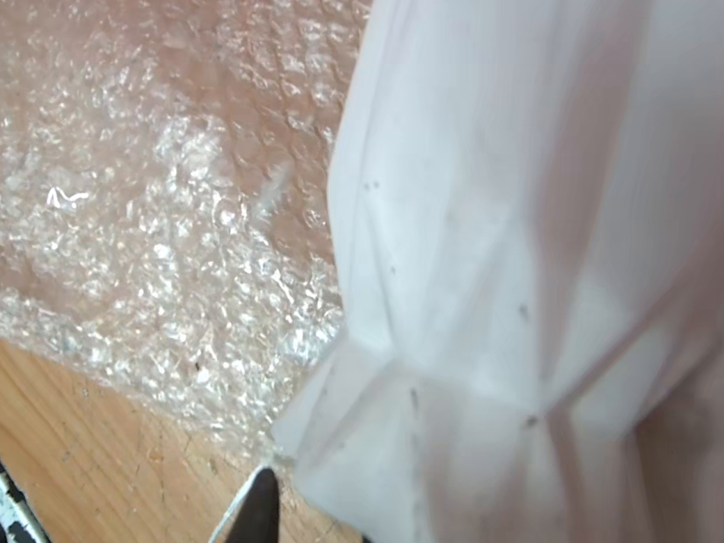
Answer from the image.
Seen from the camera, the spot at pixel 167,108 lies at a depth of 6.1 inches.
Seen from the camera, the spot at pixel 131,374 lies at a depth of 6.0 inches.
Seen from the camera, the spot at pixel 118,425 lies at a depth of 6.0 inches.
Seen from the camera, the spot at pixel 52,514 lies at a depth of 6.0 inches.
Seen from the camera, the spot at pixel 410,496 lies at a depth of 4.5 inches.
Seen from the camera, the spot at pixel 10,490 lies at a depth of 6.2 inches.
